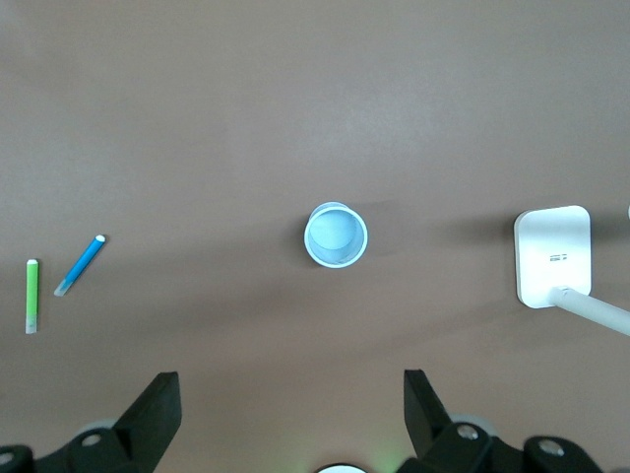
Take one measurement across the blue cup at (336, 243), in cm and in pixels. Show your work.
True span ≈ 9.4 cm
Edges: (336, 203), (336, 268)
Span in pixels = 268 - 203 = 65 px
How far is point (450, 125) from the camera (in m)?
0.615
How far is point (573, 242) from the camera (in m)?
0.632
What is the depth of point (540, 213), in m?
0.626
